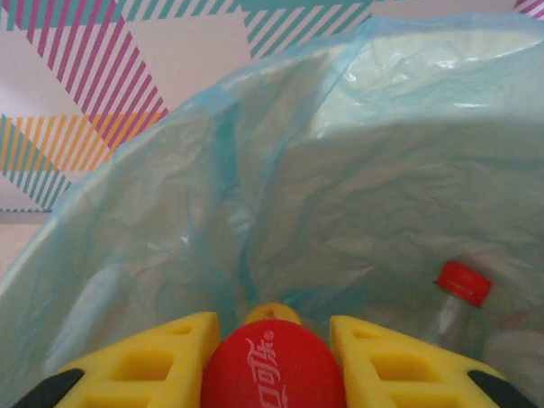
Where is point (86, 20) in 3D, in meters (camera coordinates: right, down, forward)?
(-0.136, -0.135, 0.255)

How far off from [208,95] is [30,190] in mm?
462

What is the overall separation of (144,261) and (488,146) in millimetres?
139

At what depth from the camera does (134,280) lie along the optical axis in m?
0.119

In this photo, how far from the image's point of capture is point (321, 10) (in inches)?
9.25

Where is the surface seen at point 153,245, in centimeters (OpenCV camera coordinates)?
(-4.0, 1.4, 12.0)

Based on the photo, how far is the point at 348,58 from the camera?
5.07 inches

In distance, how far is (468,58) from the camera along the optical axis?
0.122 m

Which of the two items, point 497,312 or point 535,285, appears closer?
point 535,285

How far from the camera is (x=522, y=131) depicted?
129 millimetres

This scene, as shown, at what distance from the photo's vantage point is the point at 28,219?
50.3 cm

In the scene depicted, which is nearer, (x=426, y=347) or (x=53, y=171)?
(x=426, y=347)

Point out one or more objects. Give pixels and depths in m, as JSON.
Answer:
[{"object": "red-capped bottle", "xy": [459, 295], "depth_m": 0.224}, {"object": "red-labelled cola bottle", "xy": [272, 372], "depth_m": 0.070}]

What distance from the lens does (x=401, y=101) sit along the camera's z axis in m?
0.140

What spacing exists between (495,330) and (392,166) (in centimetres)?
12.1

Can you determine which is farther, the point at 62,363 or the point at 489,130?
the point at 489,130

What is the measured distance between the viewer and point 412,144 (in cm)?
16.1
